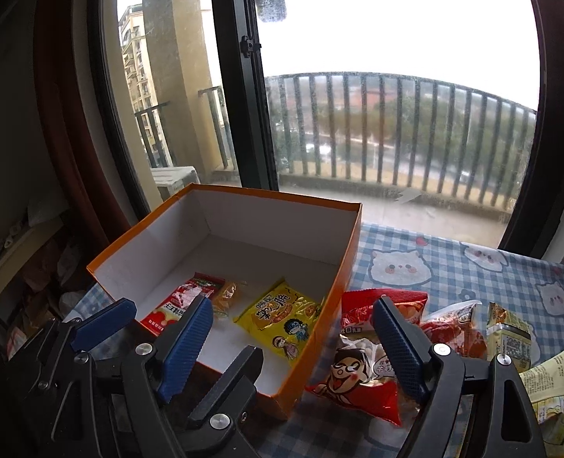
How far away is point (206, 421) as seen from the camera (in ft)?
0.20

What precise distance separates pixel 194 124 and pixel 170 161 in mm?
496

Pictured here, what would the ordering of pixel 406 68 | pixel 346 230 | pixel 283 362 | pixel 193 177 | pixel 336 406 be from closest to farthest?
pixel 336 406
pixel 283 362
pixel 346 230
pixel 406 68
pixel 193 177

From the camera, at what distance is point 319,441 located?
16.0cm

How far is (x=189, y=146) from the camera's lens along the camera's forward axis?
225.2 cm

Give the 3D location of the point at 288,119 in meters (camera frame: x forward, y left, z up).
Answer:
(0.584, -0.015, 0.286)

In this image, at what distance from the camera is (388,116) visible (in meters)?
0.47

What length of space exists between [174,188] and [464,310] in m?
1.56

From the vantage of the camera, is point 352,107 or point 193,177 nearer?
point 352,107

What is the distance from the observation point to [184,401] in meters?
0.20

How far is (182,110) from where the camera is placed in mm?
2035

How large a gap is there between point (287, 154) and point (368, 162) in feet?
0.74

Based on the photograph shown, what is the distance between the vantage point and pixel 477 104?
340mm

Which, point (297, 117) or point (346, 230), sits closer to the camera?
point (346, 230)

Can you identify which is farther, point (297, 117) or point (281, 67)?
point (297, 117)

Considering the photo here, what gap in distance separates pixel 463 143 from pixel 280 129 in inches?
18.45

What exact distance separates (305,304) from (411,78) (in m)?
0.50

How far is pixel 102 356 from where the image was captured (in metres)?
0.24

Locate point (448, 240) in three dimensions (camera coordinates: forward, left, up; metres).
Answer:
(0.356, -0.298, -0.018)

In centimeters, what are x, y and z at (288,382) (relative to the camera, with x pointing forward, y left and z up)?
(12.8, -0.3, -9.5)

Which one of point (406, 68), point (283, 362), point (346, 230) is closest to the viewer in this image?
point (283, 362)

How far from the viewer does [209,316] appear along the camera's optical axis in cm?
10.3

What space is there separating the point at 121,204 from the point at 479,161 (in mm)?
1447
